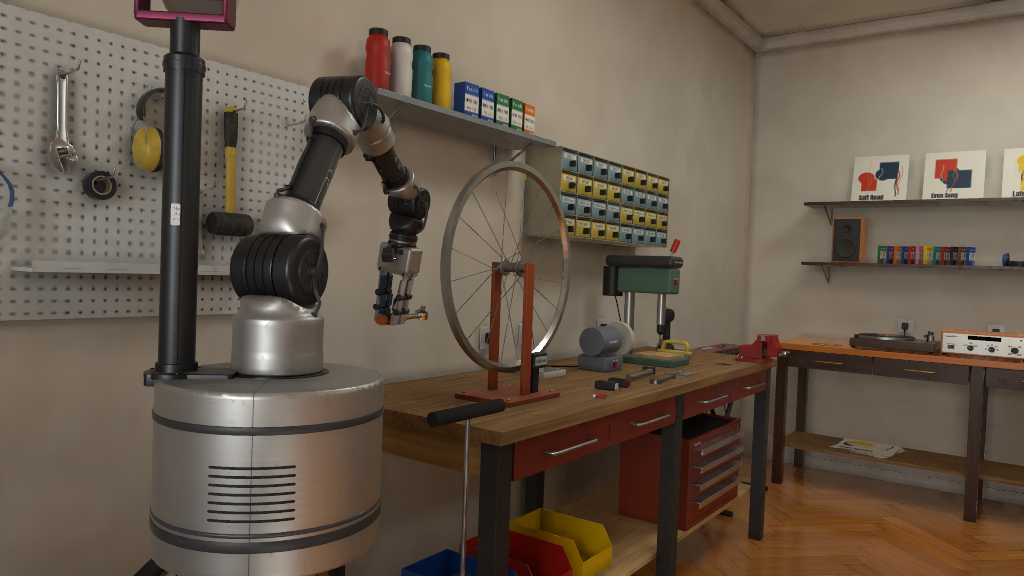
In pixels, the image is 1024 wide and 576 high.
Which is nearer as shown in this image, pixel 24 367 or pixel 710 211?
pixel 24 367

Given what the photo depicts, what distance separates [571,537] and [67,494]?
161.4cm

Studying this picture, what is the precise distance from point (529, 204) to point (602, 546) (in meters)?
1.301

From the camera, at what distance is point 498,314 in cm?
218.6

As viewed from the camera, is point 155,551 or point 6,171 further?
point 6,171

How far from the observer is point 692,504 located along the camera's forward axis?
2.893 metres

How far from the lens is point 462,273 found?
2614 millimetres

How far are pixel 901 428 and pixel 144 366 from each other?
4.404m

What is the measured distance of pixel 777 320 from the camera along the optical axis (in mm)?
4992

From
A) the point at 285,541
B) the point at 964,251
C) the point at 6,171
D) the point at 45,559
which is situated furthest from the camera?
the point at 964,251

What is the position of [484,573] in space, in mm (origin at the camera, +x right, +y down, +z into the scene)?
(-66, 686, 1753)

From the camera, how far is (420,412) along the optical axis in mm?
1889

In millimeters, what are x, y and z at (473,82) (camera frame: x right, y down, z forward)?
(-138, -737, 2617)

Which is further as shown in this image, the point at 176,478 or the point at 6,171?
the point at 6,171

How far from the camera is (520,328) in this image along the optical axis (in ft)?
9.534

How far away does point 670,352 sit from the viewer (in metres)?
3.318

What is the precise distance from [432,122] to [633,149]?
1581mm

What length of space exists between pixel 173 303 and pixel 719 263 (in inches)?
159.86

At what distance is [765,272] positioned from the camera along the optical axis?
5.041 metres

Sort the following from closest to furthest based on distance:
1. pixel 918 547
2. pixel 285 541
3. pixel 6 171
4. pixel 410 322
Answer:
1. pixel 285 541
2. pixel 6 171
3. pixel 410 322
4. pixel 918 547

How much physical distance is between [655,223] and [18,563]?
8.928ft

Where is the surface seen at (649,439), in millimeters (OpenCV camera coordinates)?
(555, 611, 2943)

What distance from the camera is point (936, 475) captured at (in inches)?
174.18
